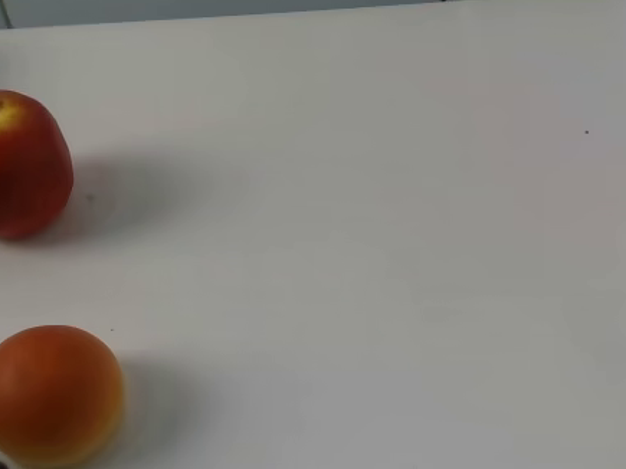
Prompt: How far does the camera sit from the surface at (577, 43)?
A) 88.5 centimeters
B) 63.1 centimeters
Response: B

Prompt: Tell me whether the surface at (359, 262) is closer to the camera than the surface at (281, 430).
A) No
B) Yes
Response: A

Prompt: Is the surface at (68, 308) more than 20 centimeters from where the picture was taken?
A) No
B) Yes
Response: B

